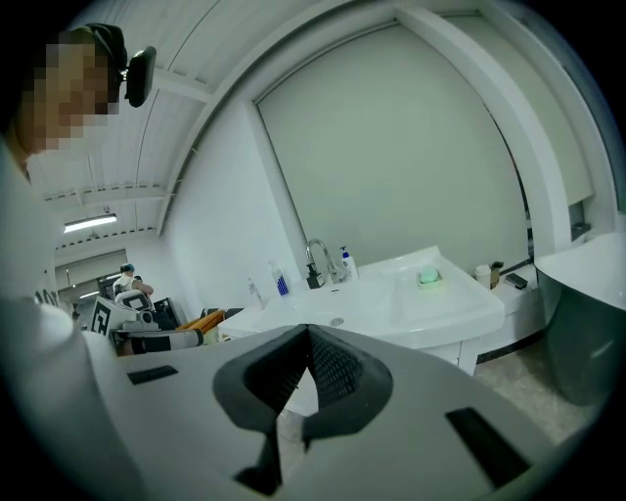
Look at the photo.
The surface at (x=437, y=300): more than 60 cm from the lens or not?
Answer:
No
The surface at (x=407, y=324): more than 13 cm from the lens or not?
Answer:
Yes
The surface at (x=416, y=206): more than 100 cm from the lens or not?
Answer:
No
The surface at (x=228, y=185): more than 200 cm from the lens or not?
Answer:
No
